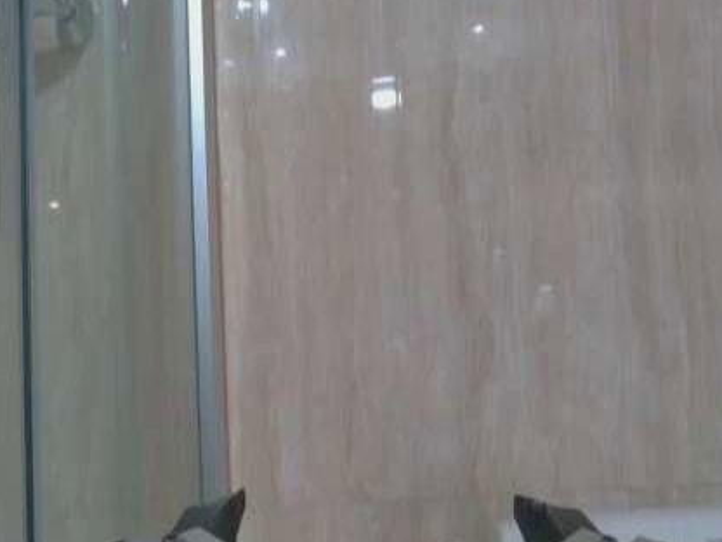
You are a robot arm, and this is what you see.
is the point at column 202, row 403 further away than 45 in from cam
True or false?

False.

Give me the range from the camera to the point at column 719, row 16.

Roughly 32.1 in.

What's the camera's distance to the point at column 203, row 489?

30.2 in or so.

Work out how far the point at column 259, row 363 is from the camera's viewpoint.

Depth: 32.5 in.

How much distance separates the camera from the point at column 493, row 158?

Approximately 32.5 in.

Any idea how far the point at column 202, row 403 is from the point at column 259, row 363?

Around 3.6 in, point to point.

